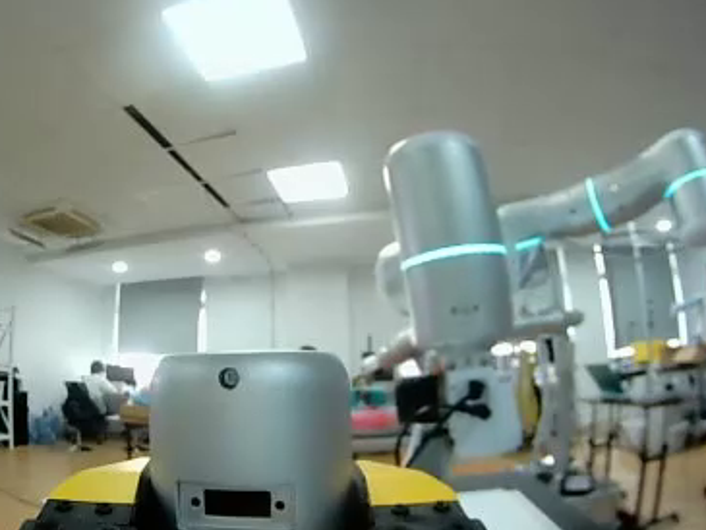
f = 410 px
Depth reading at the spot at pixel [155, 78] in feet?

~6.7ft

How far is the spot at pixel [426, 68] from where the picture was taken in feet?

~7.5ft

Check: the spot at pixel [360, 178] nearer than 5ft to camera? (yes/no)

no

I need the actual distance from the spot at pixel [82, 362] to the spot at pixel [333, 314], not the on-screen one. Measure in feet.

~11.6ft

